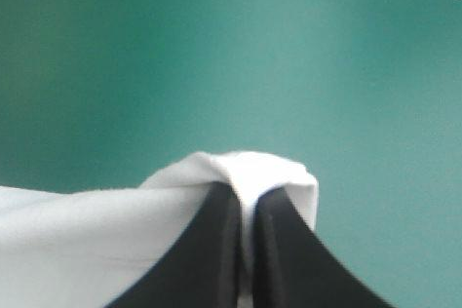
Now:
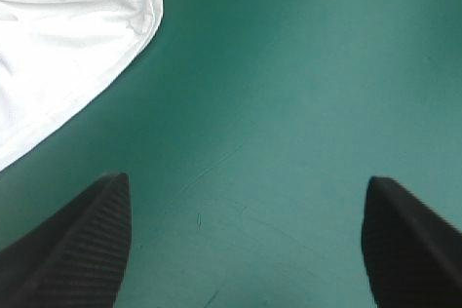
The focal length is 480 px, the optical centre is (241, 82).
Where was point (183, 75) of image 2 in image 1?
[150, 138]
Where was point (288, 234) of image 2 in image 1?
hidden
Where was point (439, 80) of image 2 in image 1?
[388, 102]
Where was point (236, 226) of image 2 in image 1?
hidden
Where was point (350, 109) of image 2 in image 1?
[316, 143]
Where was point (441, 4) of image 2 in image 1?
[374, 31]
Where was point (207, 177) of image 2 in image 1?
hidden
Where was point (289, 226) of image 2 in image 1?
hidden
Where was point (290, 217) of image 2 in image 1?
hidden
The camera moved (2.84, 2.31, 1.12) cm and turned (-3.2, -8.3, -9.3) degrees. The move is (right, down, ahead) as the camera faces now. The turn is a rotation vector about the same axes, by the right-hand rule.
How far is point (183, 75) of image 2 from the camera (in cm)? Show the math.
Same point in image 1: (150, 138)
Lens distortion: small
Corrected for the turn = (150, 138) rotated by (3.2, 8.3, 9.3) degrees = (215, 101)
Shift in x = 215 - 183 = 32 px
Pixels from centre = 215 - 241 = -26 px
Depth = (focal length * move right - pixels from centre * move ahead) / shift = (480 * 2.84 - (-26) * 1.12) / 32 = (1363.2 - (-29.12)) / 32 = 1392.32 / 32 = 43.5 cm
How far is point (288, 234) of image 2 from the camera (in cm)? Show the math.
Same point in image 1: hidden, so can't triangulate
Estimated depth: about 36.6 cm
